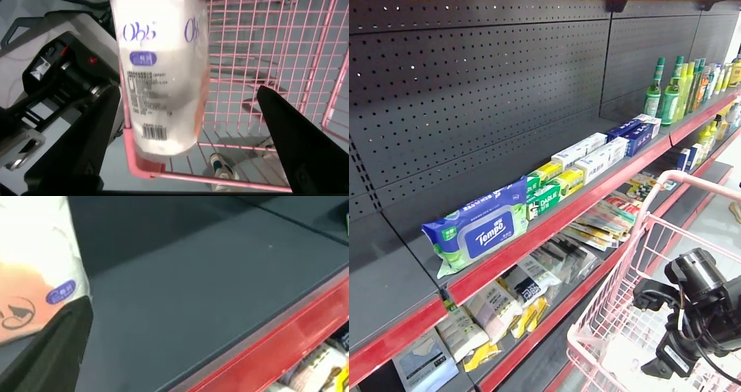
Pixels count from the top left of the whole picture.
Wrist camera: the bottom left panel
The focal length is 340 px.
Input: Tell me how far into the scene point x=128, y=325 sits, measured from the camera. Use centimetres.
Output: Looks like 26.4 centimetres.
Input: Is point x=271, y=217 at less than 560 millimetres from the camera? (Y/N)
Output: Y
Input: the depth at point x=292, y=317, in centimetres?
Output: Depth: 26.7 centimetres.
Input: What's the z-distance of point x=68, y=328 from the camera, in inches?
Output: Around 4.4 inches.
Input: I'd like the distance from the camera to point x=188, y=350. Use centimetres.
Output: It's roughly 23.6 centimetres from the lens.
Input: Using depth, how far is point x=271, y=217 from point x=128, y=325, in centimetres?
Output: That's roughly 22.8 centimetres.
